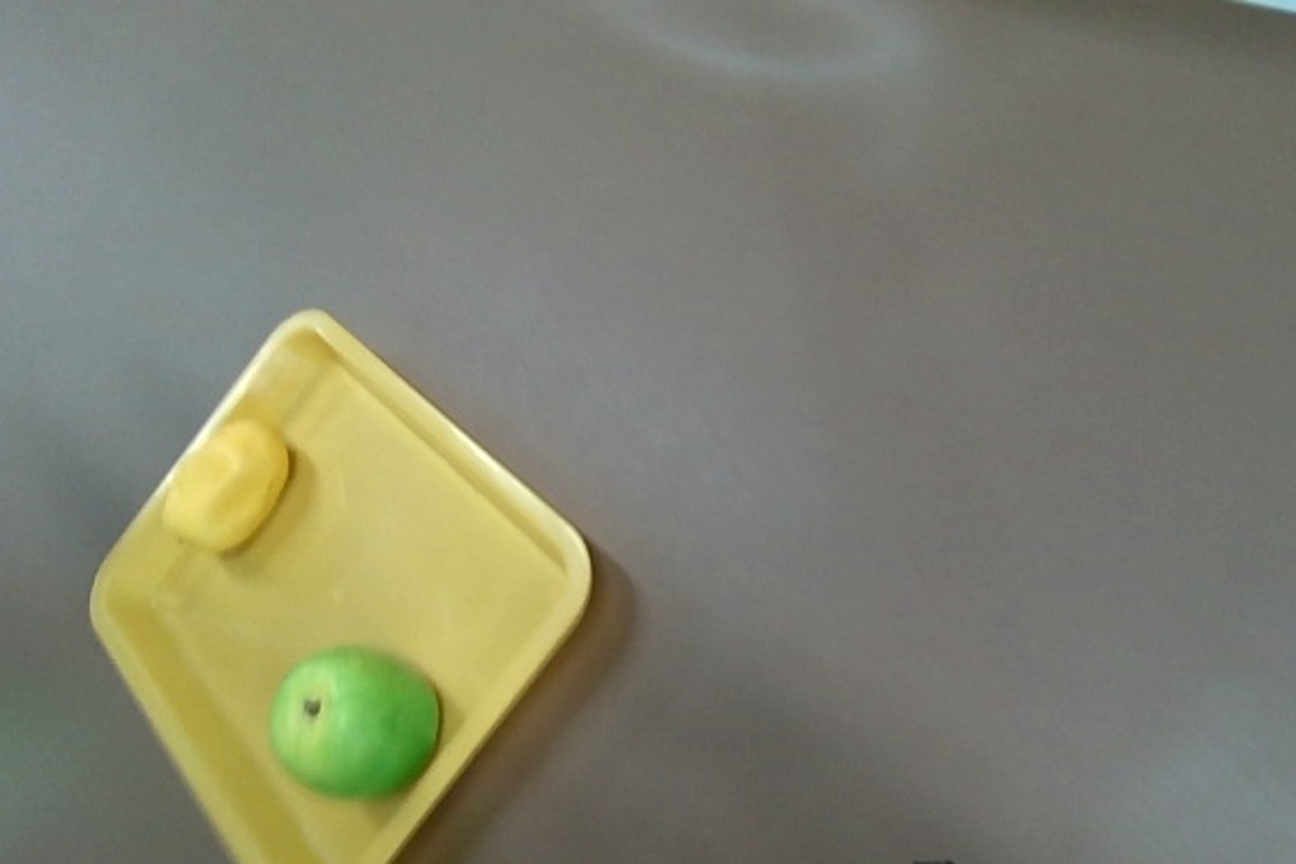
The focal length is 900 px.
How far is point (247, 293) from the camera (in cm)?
68.1
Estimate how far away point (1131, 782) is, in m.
0.357
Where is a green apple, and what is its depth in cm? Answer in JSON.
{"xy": [358, 715], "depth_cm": 44.8}
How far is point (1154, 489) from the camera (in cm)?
38.4
